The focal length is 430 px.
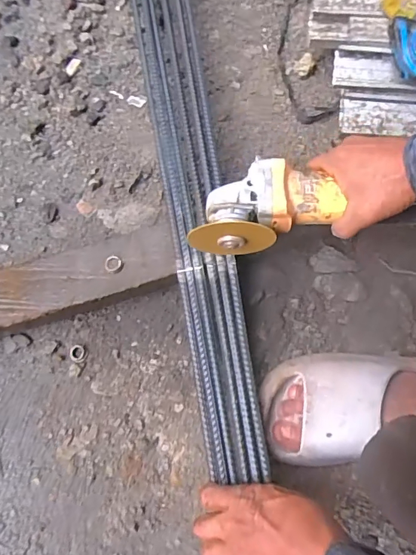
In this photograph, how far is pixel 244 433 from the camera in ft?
1.546

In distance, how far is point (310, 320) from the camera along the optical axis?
1.834ft

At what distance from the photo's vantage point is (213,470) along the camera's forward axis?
0.453m

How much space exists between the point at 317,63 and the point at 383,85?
12.5 cm

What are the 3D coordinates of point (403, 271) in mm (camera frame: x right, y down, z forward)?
(257, -8, 567)

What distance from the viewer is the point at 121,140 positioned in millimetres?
653

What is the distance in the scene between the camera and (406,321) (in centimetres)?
56.0

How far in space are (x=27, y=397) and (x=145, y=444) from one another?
0.553ft

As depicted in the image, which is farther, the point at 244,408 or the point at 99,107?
the point at 99,107

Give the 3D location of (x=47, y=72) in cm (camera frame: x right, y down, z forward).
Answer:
(-25.2, -32.3, 68.0)

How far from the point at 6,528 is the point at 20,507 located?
0.028 m

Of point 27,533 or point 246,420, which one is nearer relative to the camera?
point 246,420

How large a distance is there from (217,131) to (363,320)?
34.5 cm

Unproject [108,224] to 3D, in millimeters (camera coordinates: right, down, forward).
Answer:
(-143, -76, 619)

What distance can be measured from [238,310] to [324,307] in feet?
0.416

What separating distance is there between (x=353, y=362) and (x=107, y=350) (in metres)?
0.307

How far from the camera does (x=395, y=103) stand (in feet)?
1.896

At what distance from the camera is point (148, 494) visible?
525 mm

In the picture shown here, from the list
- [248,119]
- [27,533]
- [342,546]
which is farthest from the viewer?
[248,119]

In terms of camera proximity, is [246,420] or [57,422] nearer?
[246,420]

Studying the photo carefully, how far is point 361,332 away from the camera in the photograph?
56.0 centimetres

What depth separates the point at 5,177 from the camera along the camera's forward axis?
0.638 meters

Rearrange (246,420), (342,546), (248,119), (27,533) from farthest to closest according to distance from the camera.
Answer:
(248,119) > (27,533) > (246,420) > (342,546)
